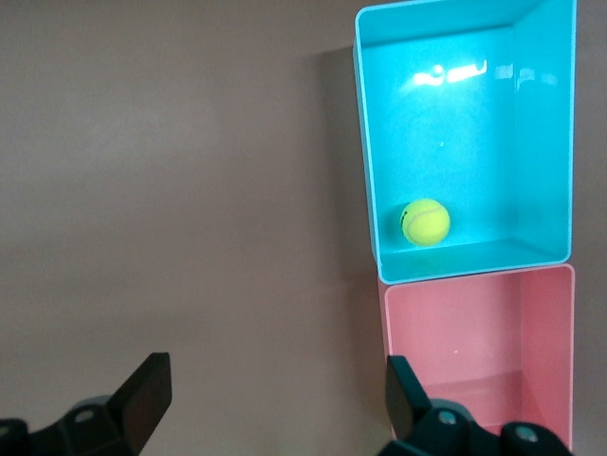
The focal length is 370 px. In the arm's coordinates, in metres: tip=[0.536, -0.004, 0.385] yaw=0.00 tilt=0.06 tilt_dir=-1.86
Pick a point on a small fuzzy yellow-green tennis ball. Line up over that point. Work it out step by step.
Small fuzzy yellow-green tennis ball: at (424, 218)
Going straight down, the gripper lands at: (300, 226)
Gap right in the picture ≈ 0.163 m
Gap up in the picture ≈ 0.018 m
Picture right, in the arm's axes = (cos(yaw), sin(yaw)) = (cos(0.00), sin(0.00)) = (1.000, 0.000)
Picture up, in the arm's axes = (-sin(yaw), cos(yaw)) = (0.000, 1.000)
Move = gap right * picture right + gap up * picture up = 0.163 * (1.000, 0.000) + 0.018 * (0.000, 1.000) = (0.163, 0.018) m
Target = tip + move = (0.536, -0.004) + (0.163, 0.018) = (0.699, 0.014) m
Distance to move = sqrt(0.163^2 + 0.018^2) = 0.164 m
Already lined up (within 0.02 m)? 0.164 >= 0.02, so no
